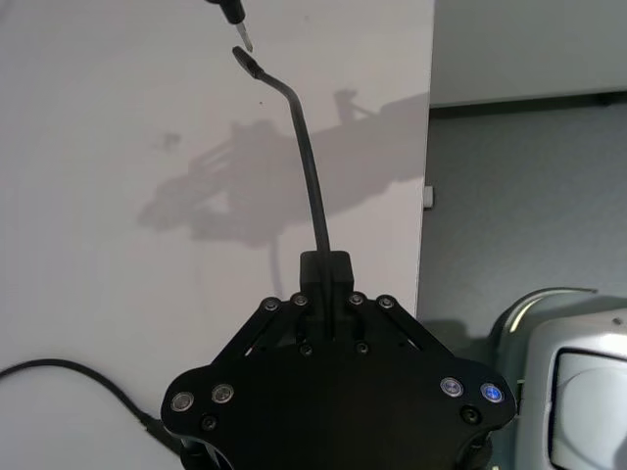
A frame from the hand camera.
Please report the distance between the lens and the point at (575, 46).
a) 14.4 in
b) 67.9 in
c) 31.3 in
c)
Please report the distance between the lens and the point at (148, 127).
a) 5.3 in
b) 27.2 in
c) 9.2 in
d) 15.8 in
d)
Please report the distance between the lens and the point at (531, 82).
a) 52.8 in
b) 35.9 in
b)
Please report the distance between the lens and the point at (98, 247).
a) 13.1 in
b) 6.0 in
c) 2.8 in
a)
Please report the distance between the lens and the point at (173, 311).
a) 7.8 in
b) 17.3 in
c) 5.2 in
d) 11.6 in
d)
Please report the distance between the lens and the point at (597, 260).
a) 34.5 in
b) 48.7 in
a)
